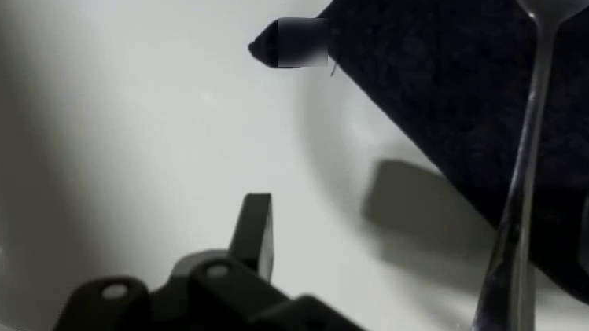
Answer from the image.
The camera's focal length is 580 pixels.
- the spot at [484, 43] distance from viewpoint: 197 millimetres
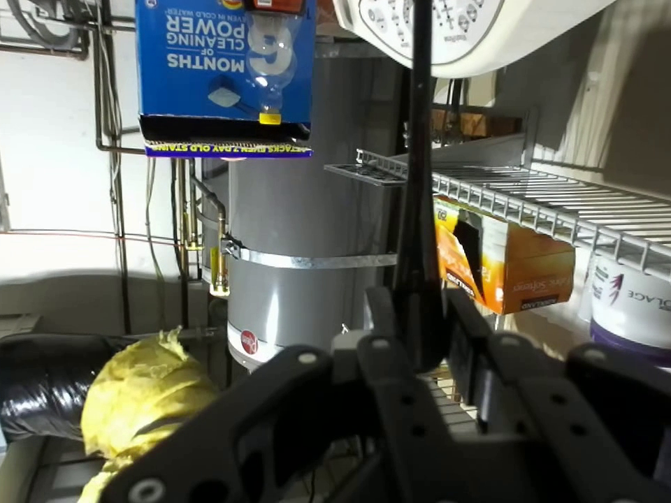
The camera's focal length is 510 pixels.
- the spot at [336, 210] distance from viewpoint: 1381 millimetres
